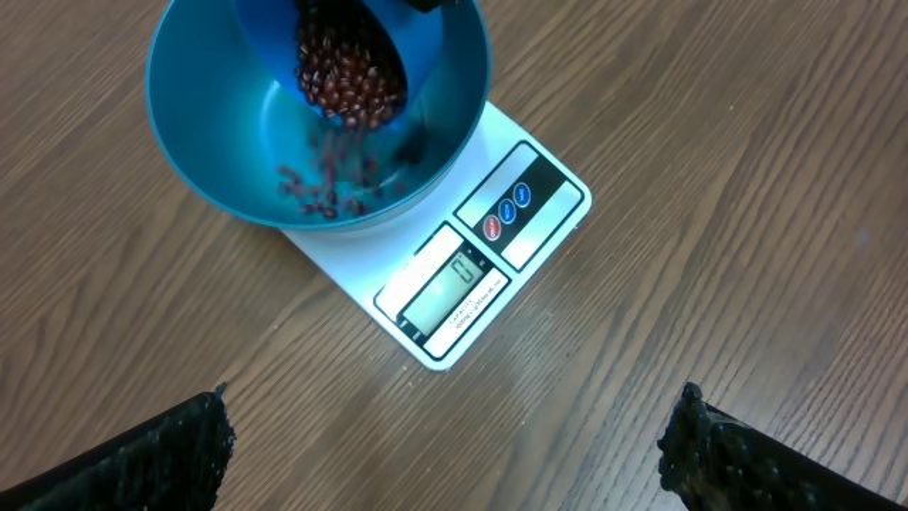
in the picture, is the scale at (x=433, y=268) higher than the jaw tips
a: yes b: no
a
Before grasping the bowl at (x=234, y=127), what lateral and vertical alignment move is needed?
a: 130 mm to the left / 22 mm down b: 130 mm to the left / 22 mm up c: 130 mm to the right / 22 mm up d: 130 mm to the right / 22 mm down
b
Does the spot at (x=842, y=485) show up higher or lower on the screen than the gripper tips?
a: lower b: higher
a
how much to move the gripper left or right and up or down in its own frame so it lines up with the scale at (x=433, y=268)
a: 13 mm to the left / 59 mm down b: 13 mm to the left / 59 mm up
a
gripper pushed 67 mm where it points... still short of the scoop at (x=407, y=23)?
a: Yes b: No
a
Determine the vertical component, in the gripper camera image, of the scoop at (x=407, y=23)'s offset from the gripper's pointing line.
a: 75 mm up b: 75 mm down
a
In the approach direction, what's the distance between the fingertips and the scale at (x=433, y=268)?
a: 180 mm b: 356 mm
a
